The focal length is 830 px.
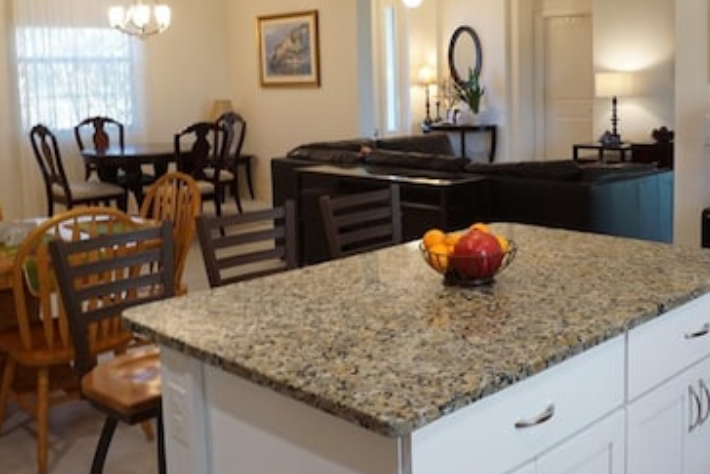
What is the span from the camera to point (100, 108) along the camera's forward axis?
312 inches

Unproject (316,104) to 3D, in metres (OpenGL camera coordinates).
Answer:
(-0.36, 1.25, -7.76)

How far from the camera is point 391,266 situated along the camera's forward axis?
222 cm

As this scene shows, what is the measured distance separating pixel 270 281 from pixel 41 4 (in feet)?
21.0

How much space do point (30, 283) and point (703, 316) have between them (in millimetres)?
2153

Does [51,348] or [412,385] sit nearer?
[412,385]

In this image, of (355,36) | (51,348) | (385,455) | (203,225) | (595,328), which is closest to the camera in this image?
(385,455)

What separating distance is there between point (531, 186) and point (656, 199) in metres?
0.79

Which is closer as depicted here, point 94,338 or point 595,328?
point 595,328

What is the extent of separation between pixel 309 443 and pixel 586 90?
26.3 feet

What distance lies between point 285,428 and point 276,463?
84mm

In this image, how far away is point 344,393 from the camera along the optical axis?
1330mm

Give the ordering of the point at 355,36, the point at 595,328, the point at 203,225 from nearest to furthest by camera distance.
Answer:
the point at 595,328
the point at 203,225
the point at 355,36

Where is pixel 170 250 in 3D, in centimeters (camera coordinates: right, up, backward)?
(-53, -4, -243)

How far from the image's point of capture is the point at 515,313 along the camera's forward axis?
1.73 m

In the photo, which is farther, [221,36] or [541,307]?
[221,36]

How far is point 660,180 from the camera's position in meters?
4.75

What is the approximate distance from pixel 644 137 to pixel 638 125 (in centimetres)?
14

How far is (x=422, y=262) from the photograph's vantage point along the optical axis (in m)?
2.26

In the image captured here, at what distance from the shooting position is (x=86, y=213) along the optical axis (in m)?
2.85

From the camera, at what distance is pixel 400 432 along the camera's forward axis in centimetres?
122

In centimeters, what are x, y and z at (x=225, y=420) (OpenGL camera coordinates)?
(-24, -35, -162)

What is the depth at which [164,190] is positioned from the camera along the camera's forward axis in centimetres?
380
